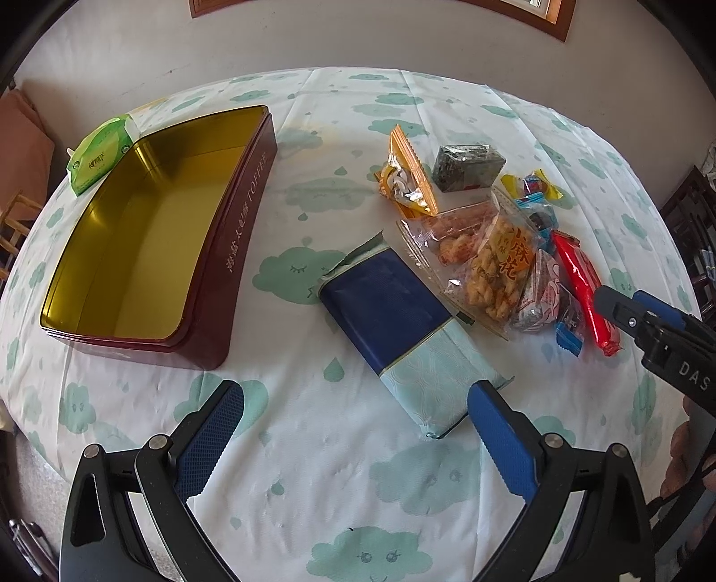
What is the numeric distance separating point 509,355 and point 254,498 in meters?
0.178

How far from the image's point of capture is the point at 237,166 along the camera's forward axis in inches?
6.17

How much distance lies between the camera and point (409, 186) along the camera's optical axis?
17.4 cm

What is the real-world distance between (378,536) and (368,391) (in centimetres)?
8.7

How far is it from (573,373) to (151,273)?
1.105 ft

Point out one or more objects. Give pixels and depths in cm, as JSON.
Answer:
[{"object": "blue pack", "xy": [403, 331], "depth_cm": 14.7}, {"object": "tin", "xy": [233, 251], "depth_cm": 16.2}]

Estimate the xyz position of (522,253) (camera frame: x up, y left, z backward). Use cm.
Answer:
(3.3, -10.7, -15.4)

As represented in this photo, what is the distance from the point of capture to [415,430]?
139 millimetres

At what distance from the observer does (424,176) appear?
0.529 feet

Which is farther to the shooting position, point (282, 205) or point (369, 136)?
point (369, 136)

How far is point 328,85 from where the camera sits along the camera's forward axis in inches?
13.08

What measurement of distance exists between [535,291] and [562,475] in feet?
0.405

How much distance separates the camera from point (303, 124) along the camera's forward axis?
0.270m

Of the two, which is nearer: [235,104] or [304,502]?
[304,502]

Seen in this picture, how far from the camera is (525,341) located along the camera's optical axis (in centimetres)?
16.1

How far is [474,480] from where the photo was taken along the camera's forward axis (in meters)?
0.125

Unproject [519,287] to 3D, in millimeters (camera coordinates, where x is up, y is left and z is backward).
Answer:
(11, -104, -153)

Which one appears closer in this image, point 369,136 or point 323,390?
point 323,390
